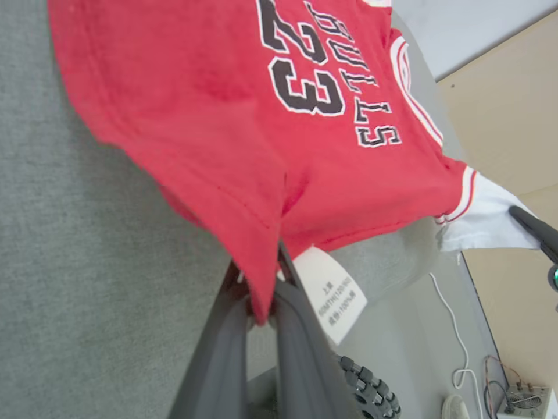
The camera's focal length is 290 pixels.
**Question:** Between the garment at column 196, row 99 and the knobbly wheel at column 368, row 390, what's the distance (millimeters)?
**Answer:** 515

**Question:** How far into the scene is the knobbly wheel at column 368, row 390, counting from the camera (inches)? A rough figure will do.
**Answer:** 19

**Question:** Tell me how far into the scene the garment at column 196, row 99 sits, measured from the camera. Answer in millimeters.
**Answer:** 151

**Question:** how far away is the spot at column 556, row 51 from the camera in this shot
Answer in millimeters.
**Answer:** 1063

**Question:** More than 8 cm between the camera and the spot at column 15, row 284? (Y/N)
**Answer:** Y

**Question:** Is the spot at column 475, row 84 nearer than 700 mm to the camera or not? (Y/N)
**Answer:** N

